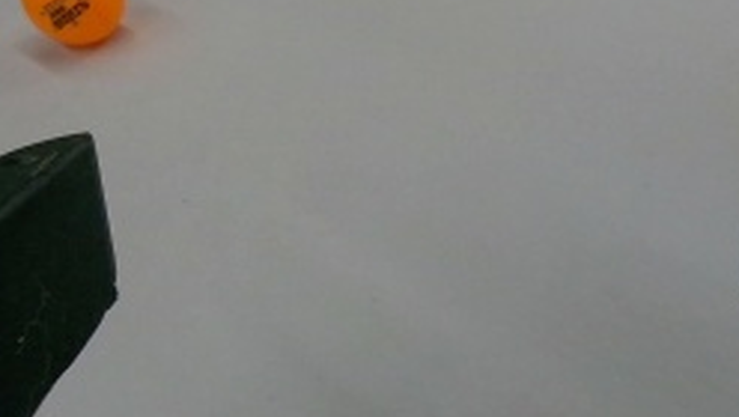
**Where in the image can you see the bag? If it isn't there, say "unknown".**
unknown

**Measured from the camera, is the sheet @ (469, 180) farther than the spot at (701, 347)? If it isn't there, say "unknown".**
yes

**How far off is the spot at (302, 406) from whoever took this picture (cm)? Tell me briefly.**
About 15.8 cm.

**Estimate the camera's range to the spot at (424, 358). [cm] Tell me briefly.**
The camera is 16.6 cm from the spot at (424, 358).

